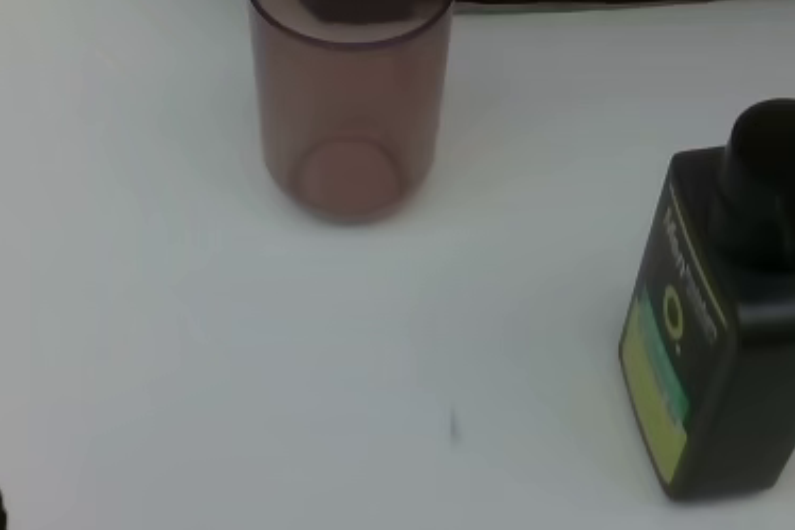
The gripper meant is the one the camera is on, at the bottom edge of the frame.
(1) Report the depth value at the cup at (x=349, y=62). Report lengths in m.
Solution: 0.402
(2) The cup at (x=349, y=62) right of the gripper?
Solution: No.
